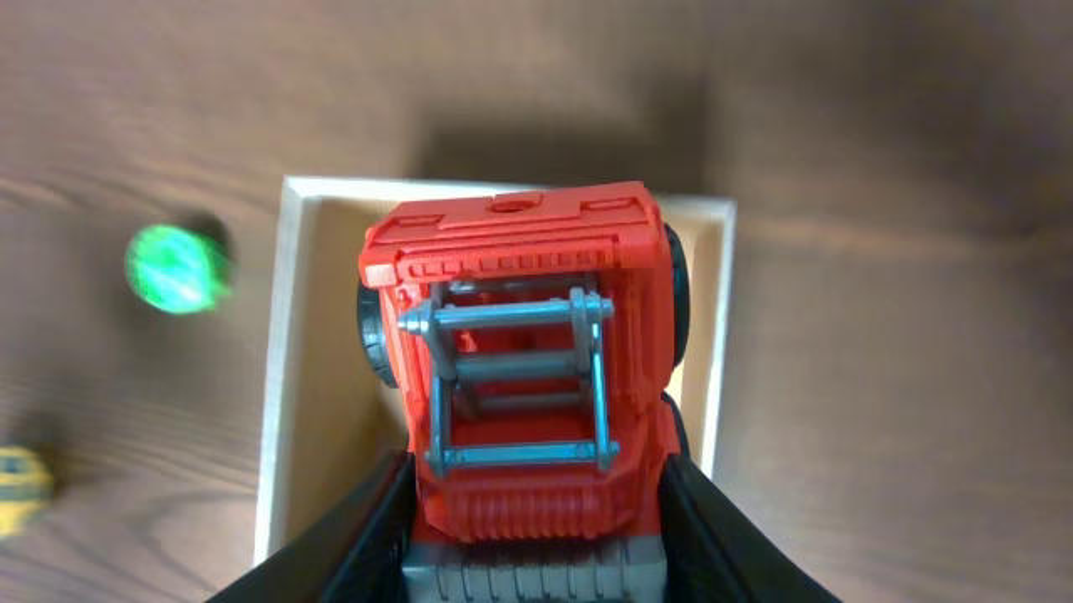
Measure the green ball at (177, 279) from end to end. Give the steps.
Actual size ~ 5.3 cm
Edge pixels: (177, 228), (177, 314)
Size in pixels = 314 - 228 = 86 px
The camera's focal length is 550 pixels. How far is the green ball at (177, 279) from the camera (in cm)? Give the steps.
Distance from the camera = focal length * actual size / size in pixels = 550 * 5.3 / 86 = 33.9 cm
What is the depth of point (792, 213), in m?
0.29
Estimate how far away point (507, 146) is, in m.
0.32
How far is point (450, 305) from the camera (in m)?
0.08
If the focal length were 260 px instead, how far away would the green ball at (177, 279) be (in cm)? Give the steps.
Distance from the camera = focal length * actual size / size in pixels = 260 * 5.3 / 86 = 16.0 cm
